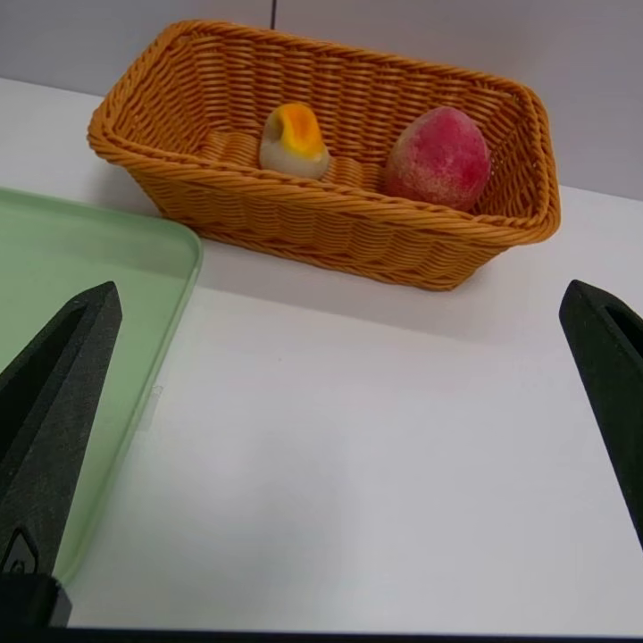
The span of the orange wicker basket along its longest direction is twenty-nine centimetres.
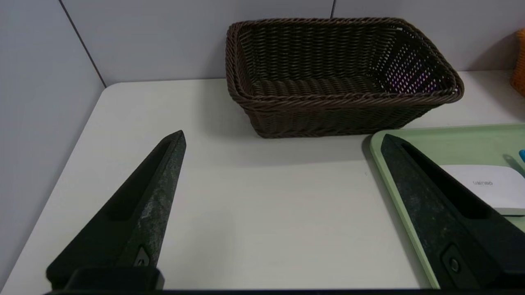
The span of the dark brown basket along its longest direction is twenty-nine centimetres.
